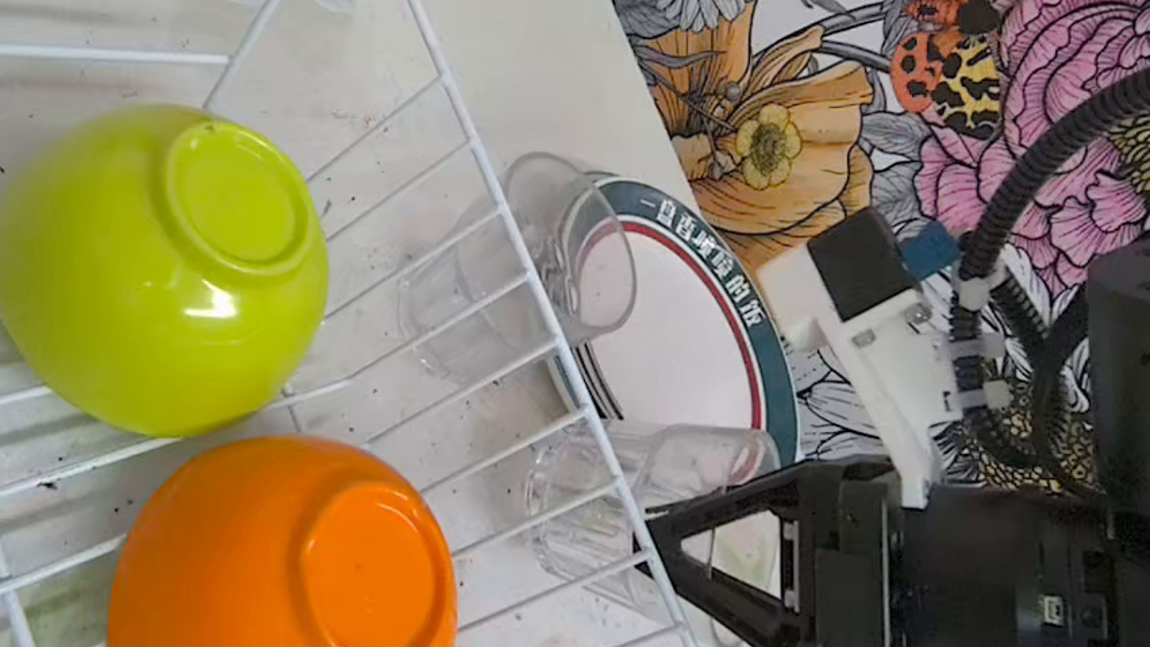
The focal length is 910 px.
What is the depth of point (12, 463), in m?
0.29
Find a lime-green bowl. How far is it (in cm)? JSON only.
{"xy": [153, 237], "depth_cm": 27.3}
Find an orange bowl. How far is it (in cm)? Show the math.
Pixel: (280, 631)
Edge pixels: (108, 633), (454, 633)
Apparent size = 454 − 108 = 346 px
Physical size ≈ 9.9 cm
Distance = focal length × physical size ÷ apparent size = 910 × 9.9 ÷ 346 = 26.0 cm
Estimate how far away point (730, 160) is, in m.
0.78
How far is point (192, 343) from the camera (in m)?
0.28
